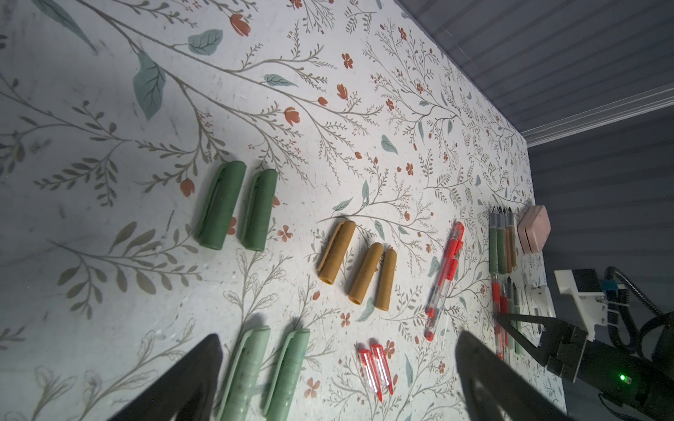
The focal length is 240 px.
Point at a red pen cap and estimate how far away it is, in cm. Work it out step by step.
Pixel: (377, 349)
Endpoints: (376, 343), (386, 386)
Size in pixels = √((386 - 376)² + (386 - 343)²) = 44 px
Actual size ≈ 4.1 cm
Depth = focal length · actual size / size in pixels = 240 · 4.1 / 44 = 22.4 cm
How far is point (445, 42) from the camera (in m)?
0.46
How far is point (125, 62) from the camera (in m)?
0.14
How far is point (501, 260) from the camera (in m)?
0.44
